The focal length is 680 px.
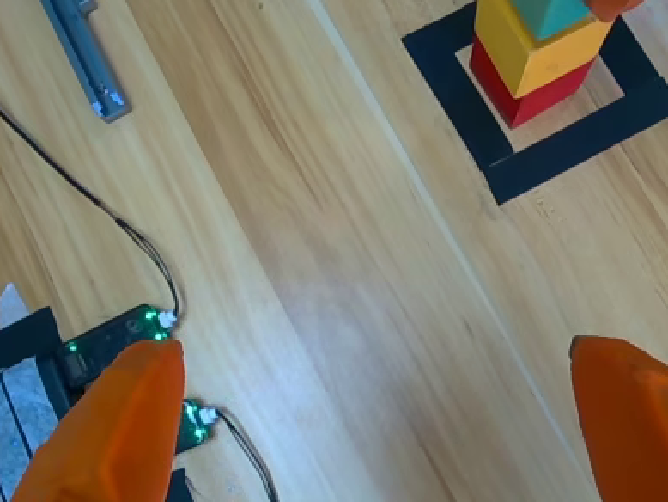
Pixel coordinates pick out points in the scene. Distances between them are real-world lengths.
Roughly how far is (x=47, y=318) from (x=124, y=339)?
50 mm

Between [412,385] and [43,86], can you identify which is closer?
[412,385]

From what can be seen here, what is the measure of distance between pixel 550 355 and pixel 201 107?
219 millimetres

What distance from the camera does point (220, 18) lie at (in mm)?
374

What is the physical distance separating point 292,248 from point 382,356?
71 millimetres

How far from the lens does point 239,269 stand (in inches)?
13.62

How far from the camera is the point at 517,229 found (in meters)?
0.34

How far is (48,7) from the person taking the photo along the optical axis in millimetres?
370

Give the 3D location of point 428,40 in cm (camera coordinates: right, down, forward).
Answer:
(4.9, -10.8, 36.0)

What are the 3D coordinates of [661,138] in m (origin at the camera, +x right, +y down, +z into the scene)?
(0.163, -0.056, 0.337)

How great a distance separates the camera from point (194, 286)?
34.6 centimetres

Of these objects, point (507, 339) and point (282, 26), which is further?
point (282, 26)

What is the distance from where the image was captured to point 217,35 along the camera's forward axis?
0.37 meters

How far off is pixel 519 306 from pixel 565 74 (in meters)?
0.11

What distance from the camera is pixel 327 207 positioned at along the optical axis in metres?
0.35

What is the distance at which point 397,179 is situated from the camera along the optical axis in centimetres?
34.7

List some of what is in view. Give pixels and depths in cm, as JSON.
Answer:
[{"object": "small taped circuit board", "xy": [78, 370], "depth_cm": 33.1}, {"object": "metal rail", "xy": [60, 4], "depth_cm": 37.1}]

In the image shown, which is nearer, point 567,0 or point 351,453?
point 567,0
